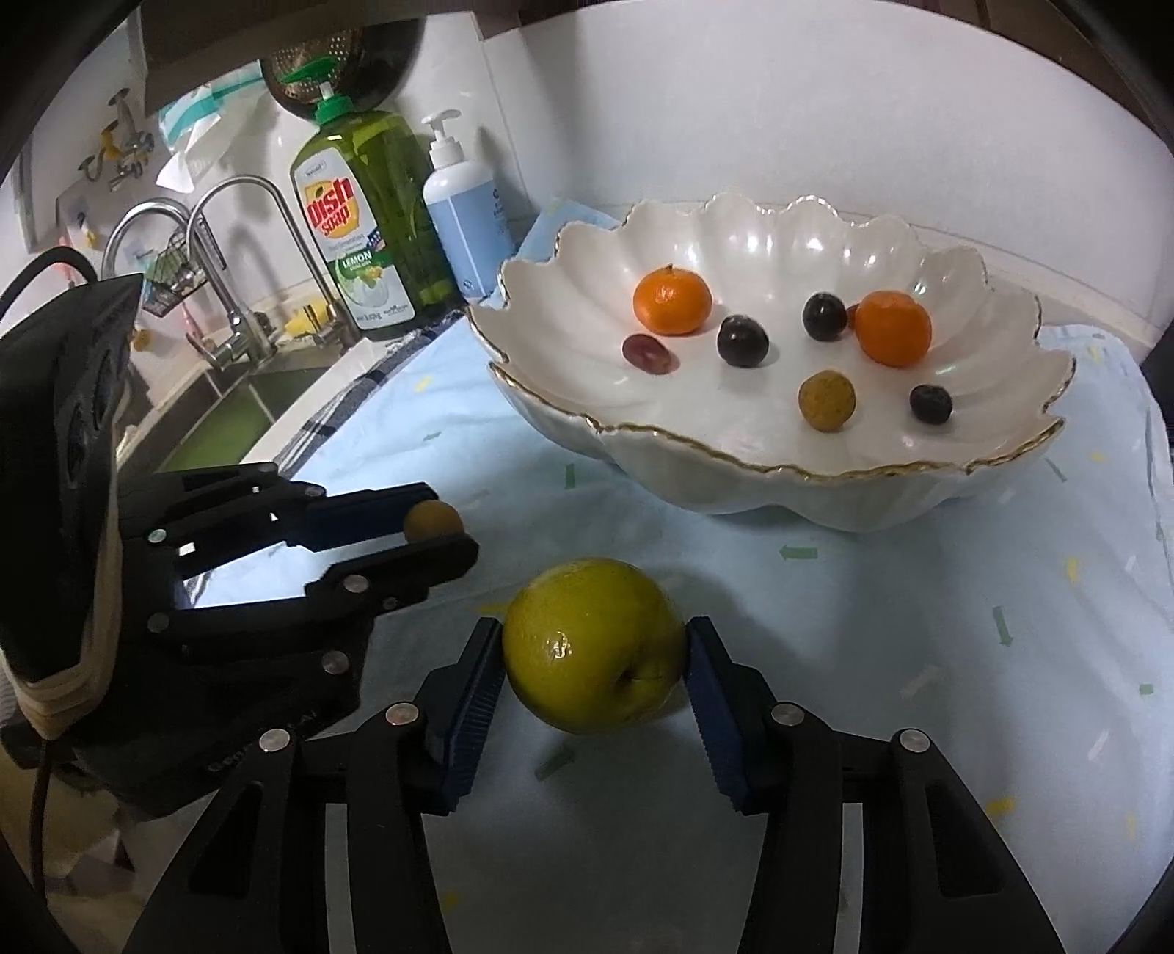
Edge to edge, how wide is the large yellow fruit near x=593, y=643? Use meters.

Around 0.043 m, I'd say.

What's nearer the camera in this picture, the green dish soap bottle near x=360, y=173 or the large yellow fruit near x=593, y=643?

It's the large yellow fruit.

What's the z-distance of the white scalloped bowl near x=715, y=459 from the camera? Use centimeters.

Roughly 10.0 cm.

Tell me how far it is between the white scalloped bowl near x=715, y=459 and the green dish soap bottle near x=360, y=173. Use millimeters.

I get 359 mm.

